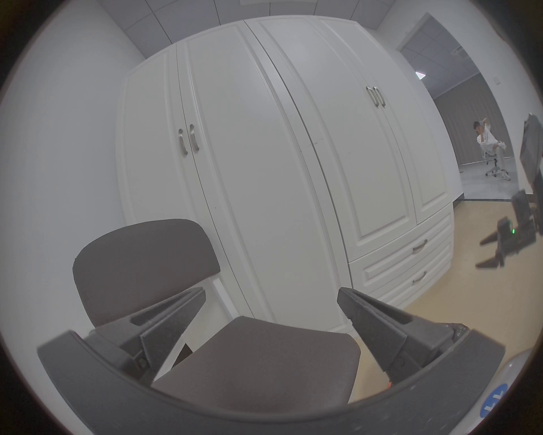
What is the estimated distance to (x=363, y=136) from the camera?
1.491 feet

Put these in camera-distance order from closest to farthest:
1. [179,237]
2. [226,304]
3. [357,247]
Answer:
1. [179,237]
2. [226,304]
3. [357,247]

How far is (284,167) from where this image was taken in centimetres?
46.1

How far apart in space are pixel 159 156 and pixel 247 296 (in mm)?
619

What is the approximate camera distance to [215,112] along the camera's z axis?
442mm

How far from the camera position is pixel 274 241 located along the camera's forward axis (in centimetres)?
47.8

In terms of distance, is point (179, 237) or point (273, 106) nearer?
point (179, 237)

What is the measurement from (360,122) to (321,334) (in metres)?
0.695

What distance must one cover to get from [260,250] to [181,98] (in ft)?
2.218

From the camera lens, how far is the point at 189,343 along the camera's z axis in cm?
50.7

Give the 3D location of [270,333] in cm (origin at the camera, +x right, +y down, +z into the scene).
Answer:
(0.0, 28.9, 30.9)

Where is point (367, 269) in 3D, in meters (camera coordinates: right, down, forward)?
(0.381, 0.203, 0.490)

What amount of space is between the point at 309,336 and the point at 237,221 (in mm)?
378

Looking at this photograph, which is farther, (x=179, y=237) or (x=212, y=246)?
(x=212, y=246)

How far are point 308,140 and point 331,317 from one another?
27.09 inches

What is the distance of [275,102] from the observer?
44.2 cm

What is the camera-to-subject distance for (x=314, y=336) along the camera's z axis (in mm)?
258

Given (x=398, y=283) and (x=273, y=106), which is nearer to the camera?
(x=273, y=106)

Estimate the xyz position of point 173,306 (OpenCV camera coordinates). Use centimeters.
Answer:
(-5.0, 4.6, 6.0)

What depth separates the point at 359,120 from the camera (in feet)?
1.473

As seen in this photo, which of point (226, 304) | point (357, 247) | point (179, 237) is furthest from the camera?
point (357, 247)

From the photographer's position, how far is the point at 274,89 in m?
0.437

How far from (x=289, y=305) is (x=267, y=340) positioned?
0.754 feet
